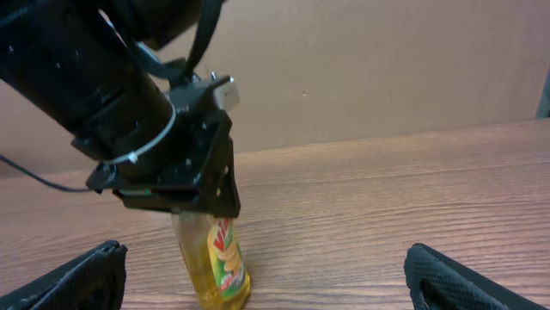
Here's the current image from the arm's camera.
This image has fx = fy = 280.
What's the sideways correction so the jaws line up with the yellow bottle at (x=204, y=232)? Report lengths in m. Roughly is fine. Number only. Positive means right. -0.06
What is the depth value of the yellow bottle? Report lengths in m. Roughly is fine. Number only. 0.24
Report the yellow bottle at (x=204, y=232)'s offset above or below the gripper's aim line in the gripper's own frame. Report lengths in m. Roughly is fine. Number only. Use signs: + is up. -0.09
